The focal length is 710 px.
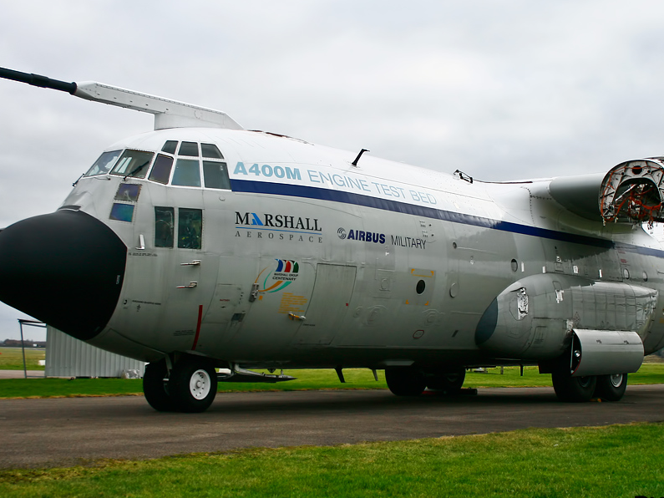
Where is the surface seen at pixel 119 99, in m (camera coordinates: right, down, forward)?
(-3.72, -2.62, 12.52)

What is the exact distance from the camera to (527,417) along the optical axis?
473 inches

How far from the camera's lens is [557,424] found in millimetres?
10827

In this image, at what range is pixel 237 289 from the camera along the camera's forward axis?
11524 millimetres

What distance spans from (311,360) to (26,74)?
6.98m

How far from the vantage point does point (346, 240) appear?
12745 mm

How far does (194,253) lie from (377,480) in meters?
6.07

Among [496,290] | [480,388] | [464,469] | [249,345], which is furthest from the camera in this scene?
[480,388]

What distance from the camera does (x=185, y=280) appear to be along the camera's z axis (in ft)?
36.5

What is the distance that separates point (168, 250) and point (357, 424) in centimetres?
394

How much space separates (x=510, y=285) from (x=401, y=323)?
10.7ft

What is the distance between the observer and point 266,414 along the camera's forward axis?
12.3 m

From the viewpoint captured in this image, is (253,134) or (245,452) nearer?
(245,452)

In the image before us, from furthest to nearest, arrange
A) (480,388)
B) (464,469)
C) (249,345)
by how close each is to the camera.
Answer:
(480,388)
(249,345)
(464,469)

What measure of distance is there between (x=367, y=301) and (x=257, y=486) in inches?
292

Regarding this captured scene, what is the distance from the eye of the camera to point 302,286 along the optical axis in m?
12.2

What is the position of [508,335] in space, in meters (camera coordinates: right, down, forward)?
(3.85, 1.89, 15.24)

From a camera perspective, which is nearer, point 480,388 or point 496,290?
point 496,290

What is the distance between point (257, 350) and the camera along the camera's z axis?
39.9 ft

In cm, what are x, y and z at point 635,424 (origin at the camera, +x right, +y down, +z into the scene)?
(460, 266, 1051)

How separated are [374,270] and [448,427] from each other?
12.1 ft

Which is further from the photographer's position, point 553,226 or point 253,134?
point 553,226

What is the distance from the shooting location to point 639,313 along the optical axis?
1810cm
